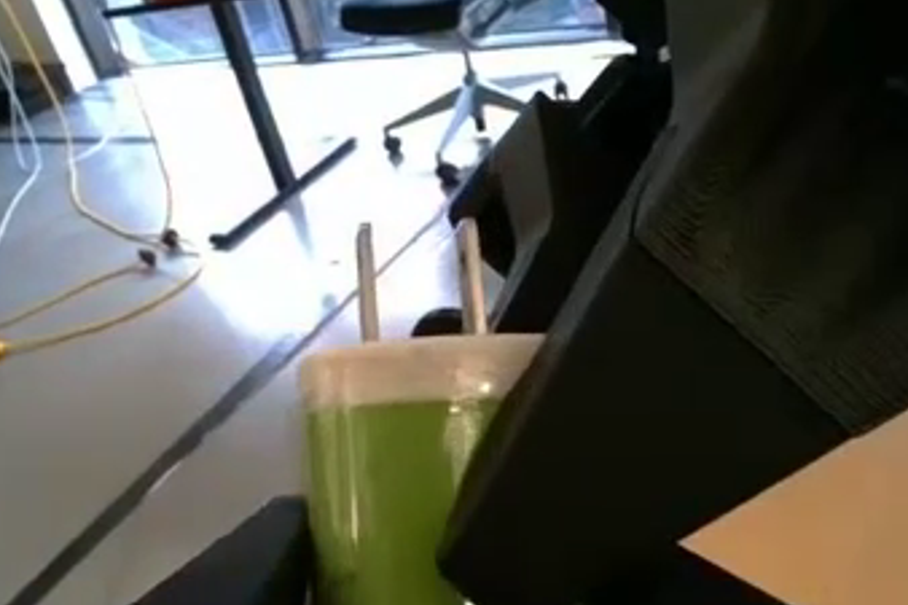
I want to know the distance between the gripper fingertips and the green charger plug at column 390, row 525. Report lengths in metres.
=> 0.021 m
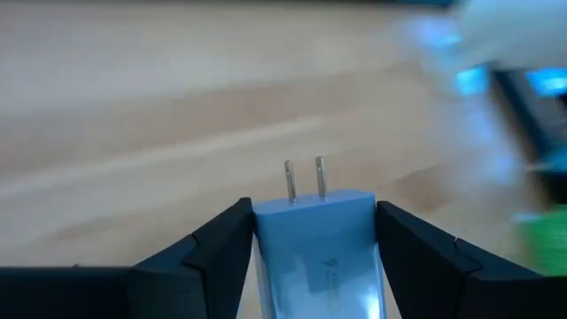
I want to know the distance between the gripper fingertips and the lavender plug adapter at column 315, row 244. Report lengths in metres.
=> 0.015 m
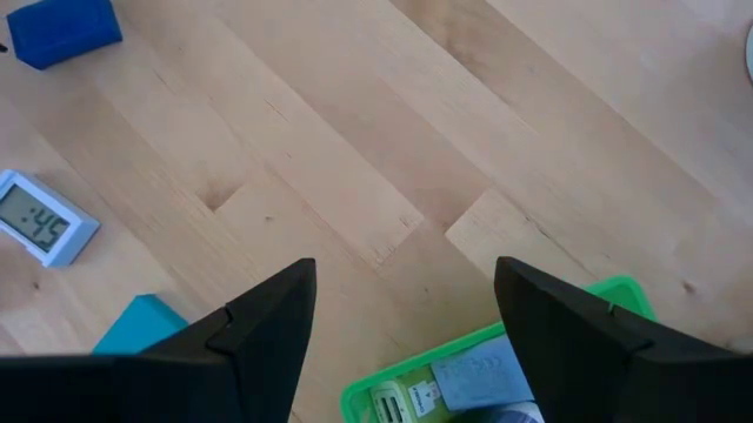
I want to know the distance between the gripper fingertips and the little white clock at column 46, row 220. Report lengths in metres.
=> 0.249 m
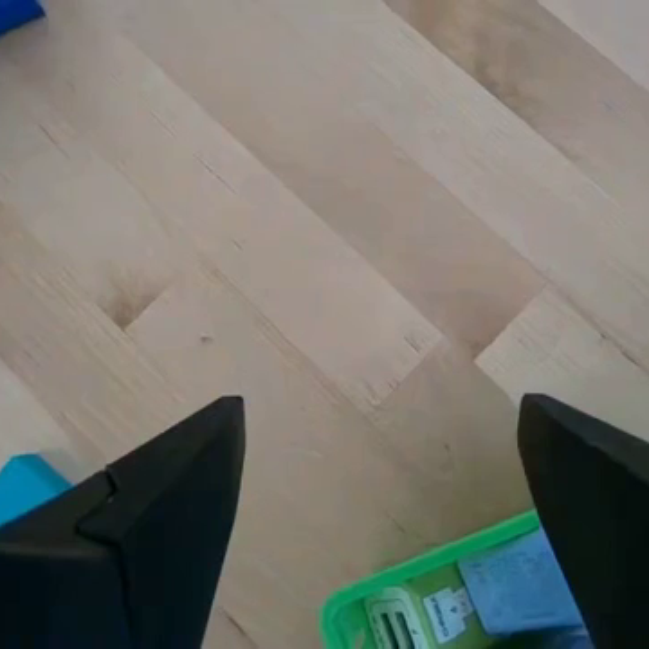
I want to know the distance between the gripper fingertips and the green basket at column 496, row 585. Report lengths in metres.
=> 0.103 m
